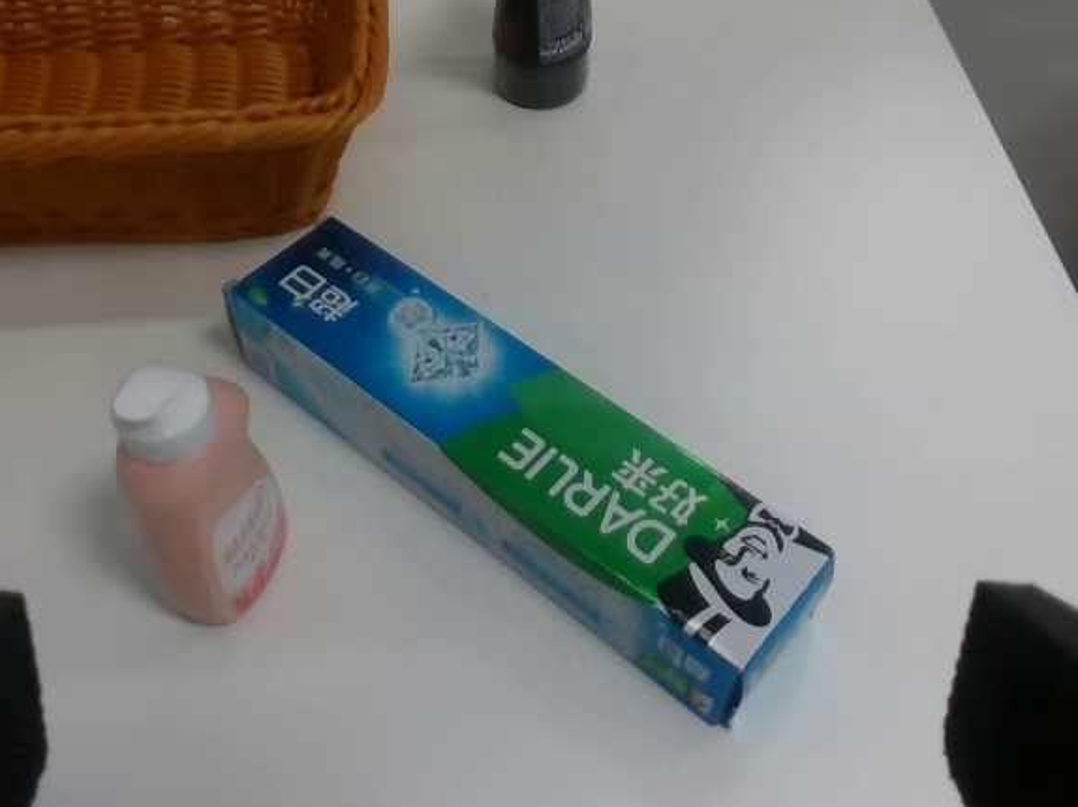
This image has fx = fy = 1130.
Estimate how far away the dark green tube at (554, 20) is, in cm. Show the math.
Real span ≈ 4.5 cm
Endpoints: (494, 20), (590, 20)
Span in the image = 590 − 494 = 96 px
Depth = focal length × real span / span in the image = 1130 × 4.5 / 96 = 53.0 cm
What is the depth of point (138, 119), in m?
0.414
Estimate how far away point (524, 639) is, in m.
0.390
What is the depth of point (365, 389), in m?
0.403
